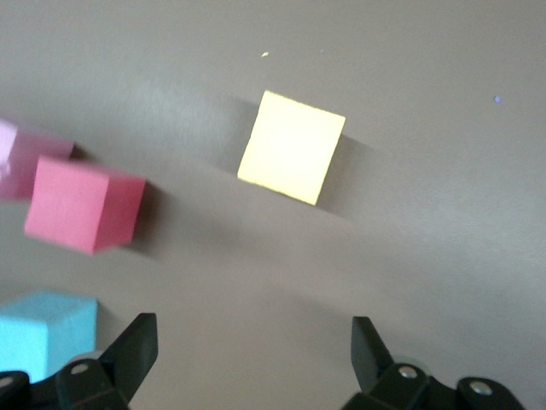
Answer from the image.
Would you say the pink block at <84, 204> sits to the right of the claw? (yes/no)
=> No
Hey, if someone wanted to slide the yellow block at <294, 137> so it lines up with the gripper, would they push it right or left in the photo?
=> Left
Direction check: does moving the yellow block at <294, 137> to the light blue cube at <48, 328> mean going left or right in the image?
=> Left
Is the pink block at <84, 204> located up or down from the yellow block at <294, 137>, as seen in the picture?
=> Down
